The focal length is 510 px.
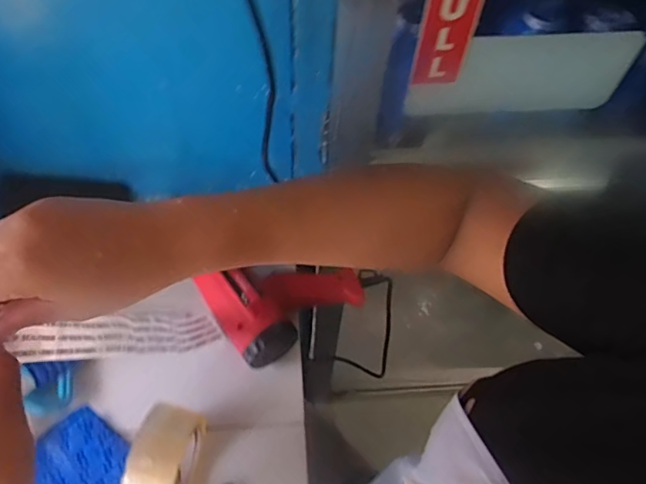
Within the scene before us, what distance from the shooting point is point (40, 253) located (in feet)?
0.821

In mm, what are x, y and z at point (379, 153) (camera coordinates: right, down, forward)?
(68, -108, 619)

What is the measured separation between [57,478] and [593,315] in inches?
33.75

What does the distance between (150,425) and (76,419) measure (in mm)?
134

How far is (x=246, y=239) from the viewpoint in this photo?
32.1 centimetres

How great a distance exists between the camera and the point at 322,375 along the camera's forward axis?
1.367 m

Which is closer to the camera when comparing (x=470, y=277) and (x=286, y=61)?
(x=470, y=277)

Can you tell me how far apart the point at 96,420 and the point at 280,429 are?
0.697ft

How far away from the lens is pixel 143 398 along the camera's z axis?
0.611 m

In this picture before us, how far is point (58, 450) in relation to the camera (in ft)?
1.818

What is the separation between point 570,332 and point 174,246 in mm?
856

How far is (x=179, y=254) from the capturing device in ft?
0.972

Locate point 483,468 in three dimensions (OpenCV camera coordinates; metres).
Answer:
(0.087, 0.123, 0.288)

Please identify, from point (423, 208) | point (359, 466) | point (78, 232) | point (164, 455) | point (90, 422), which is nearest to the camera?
point (78, 232)

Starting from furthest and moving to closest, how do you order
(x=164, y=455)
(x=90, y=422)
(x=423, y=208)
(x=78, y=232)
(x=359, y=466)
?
1. (x=359, y=466)
2. (x=90, y=422)
3. (x=164, y=455)
4. (x=423, y=208)
5. (x=78, y=232)

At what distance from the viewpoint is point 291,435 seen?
1.942 feet

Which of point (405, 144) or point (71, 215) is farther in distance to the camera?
point (405, 144)

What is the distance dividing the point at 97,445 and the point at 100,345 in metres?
0.223

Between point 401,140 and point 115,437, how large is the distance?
18.96 inches

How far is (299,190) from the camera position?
0.338m

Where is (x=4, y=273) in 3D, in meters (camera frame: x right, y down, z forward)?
(-0.161, 0.016, 0.248)

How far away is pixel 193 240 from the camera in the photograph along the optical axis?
302 millimetres

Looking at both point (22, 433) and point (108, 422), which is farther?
point (108, 422)
